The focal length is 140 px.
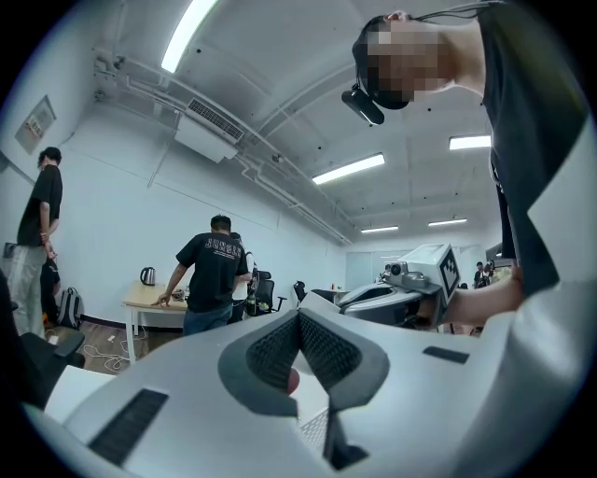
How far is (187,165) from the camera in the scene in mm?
1876

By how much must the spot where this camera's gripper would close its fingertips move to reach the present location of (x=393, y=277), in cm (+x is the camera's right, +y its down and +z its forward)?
(14.7, 1.0, 9.0)

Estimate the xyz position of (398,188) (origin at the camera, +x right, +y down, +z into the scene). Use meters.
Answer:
(2.901, -1.471, 3.422)

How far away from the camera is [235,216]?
2.593 meters

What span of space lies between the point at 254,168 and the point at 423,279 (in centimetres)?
267.9

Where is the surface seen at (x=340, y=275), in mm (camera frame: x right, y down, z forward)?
(1849, 1593, 5822)

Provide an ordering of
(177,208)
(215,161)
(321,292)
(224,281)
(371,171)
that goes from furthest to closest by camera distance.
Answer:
(371,171) → (215,161) → (177,208) → (321,292) → (224,281)

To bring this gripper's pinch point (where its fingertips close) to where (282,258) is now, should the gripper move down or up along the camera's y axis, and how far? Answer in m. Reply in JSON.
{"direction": "down", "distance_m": 0.421}

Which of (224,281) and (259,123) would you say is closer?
(224,281)

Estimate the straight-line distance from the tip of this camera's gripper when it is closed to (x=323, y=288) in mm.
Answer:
5053

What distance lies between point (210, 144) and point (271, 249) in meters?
2.394

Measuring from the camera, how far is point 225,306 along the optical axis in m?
0.971

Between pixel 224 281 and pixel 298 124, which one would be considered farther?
pixel 298 124

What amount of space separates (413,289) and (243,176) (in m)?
3.257

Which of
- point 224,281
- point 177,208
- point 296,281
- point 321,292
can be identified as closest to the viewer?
point 224,281

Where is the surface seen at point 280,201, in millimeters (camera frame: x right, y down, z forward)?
(-464, -989, 3578)

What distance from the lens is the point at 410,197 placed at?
12.191ft

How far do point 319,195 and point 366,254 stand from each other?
10.429ft

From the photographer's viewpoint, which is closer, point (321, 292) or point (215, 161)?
point (321, 292)

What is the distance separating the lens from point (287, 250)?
11.853 feet

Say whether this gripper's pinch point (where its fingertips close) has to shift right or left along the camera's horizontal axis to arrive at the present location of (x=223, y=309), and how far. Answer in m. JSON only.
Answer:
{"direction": "left", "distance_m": 0.587}

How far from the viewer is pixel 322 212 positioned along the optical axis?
14.933 ft

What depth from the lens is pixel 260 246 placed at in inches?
118.04

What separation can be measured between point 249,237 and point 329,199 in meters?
2.044

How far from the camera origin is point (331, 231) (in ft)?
15.573

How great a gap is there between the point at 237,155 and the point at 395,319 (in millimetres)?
2635

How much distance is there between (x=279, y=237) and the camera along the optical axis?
3.437 metres
